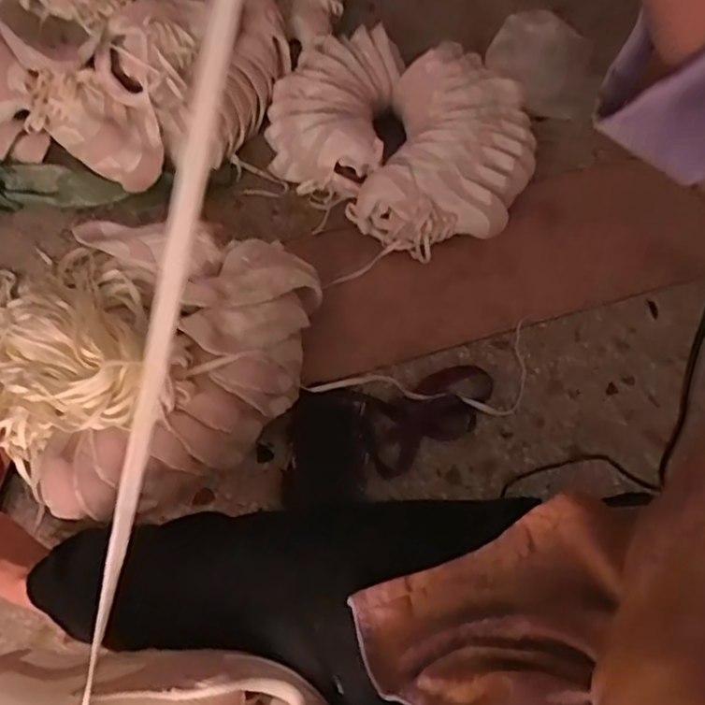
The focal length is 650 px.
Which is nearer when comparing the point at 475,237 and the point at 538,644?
the point at 538,644

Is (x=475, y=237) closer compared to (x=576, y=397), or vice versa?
(x=576, y=397)

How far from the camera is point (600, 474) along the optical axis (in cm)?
89.5

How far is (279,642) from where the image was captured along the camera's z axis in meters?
0.431

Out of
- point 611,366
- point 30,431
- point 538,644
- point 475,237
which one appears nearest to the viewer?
point 538,644

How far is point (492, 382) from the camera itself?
0.983m

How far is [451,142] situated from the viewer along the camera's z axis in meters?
1.126

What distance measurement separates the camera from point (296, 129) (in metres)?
1.127

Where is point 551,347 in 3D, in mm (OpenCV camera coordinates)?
(314, -8, 1031)

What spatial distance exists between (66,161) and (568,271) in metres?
0.903

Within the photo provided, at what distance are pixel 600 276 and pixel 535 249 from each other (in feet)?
0.445

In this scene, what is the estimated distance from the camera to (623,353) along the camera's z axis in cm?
101.9

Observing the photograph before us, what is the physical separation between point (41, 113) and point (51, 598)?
0.774 m

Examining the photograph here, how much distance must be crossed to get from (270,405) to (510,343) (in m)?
0.413

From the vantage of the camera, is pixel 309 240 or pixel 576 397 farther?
pixel 309 240

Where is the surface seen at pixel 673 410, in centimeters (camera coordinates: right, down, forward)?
(46.0, 8.2, 93.6)

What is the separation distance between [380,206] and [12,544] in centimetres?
73.1

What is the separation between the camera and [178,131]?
1136 mm

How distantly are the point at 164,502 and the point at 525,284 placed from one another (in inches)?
27.64

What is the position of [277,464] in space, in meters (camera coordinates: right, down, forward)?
(-0.105, 0.156, 0.910)

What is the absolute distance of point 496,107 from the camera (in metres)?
1.198

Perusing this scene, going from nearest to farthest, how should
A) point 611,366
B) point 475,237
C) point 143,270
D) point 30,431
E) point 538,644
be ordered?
point 538,644
point 30,431
point 143,270
point 611,366
point 475,237

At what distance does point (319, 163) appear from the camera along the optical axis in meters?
1.162
